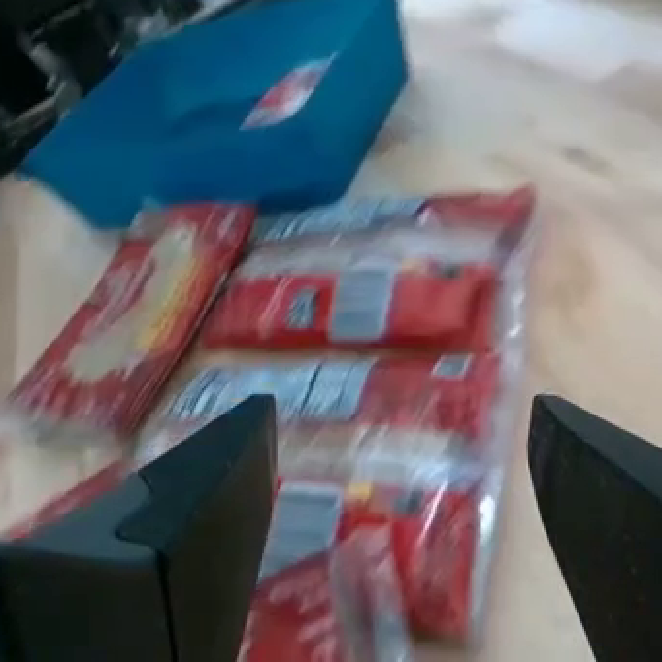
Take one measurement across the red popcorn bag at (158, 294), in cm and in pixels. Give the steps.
True span ≈ 15.8 cm
Edges: (58, 432), (224, 205)
Span in pixels = √((224 - 58)² + (432 - 205)²) = 281 px
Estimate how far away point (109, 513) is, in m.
0.06
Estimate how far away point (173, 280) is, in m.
0.35
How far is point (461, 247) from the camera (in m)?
0.28
